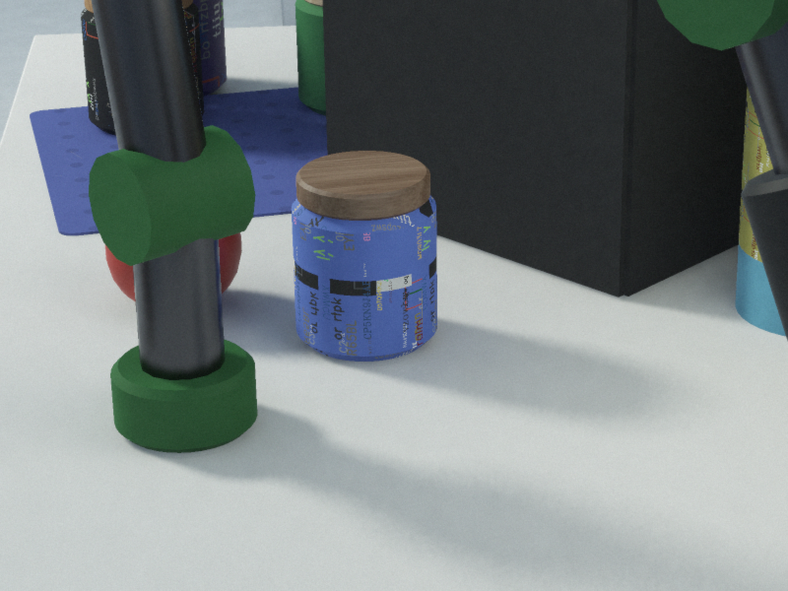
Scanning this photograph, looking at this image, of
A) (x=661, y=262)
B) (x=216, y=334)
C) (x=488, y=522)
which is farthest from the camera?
(x=661, y=262)

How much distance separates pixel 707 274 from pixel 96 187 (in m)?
0.404

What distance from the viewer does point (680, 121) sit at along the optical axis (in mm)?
1176

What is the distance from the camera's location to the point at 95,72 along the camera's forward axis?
145.0 cm

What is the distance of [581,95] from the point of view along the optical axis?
116.0cm

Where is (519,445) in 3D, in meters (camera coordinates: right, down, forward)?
(0.063, 0.075, 1.023)

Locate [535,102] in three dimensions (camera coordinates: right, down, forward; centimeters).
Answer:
(8.2, -11.2, 118.7)

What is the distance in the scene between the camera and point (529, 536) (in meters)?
0.941

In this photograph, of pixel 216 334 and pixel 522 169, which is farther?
pixel 522 169

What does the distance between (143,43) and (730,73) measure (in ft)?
1.300

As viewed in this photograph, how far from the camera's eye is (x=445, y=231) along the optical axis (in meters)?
1.274

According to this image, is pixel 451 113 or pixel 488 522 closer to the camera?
pixel 488 522

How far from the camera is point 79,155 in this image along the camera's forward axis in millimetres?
1430

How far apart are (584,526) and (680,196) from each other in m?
0.309

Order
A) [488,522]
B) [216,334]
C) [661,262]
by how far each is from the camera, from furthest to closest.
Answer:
[661,262]
[216,334]
[488,522]

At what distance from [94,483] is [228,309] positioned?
21.3cm

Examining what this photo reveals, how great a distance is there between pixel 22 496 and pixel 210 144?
0.194 metres

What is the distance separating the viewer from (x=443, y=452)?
40.07 inches

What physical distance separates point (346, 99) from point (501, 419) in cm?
32.7

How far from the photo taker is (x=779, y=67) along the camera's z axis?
63.3cm

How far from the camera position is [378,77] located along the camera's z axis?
1275 millimetres

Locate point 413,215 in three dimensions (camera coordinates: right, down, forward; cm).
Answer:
(1.0, -4.3, 109.2)

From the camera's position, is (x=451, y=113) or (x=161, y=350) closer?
(x=161, y=350)
